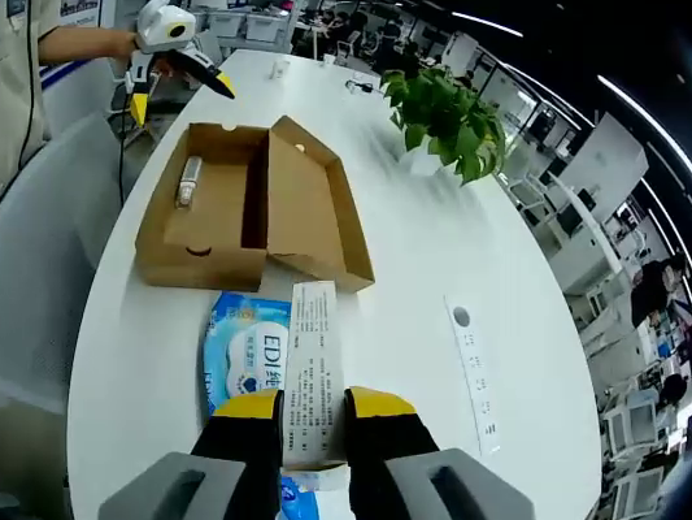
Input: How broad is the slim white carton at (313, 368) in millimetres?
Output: 27 millimeters.
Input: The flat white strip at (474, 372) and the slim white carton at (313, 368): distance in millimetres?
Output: 389 millimeters.
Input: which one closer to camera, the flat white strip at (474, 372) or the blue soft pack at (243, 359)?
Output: The blue soft pack.
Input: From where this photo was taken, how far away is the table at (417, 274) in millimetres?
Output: 465 millimeters.
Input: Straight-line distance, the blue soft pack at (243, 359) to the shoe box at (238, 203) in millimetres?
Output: 277 millimeters.
